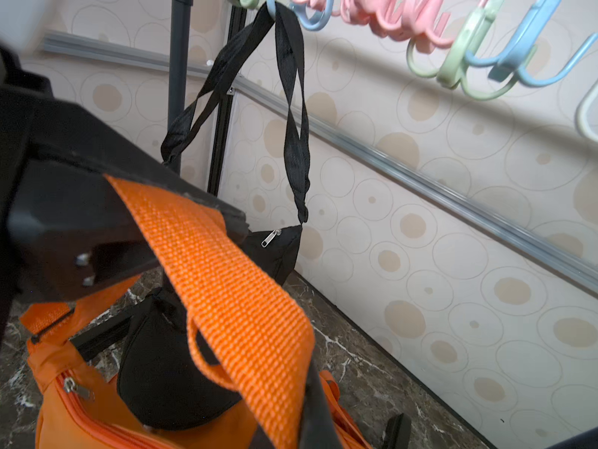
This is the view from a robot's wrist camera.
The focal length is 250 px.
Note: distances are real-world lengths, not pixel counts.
The estimated distance from the spot at pixel <399, 84> to the spot at pixel <570, 24> is 25 centimeters.
The spot at pixel <570, 24> lies at roughly 38 centimeters from the camera.
The z-distance from the camera to the spot at pixel <472, 217> is 51 centimeters.
Of the spot at pixel <64, 162> and the spot at pixel <262, 111>, nearest the camera position is the spot at pixel <64, 162>.
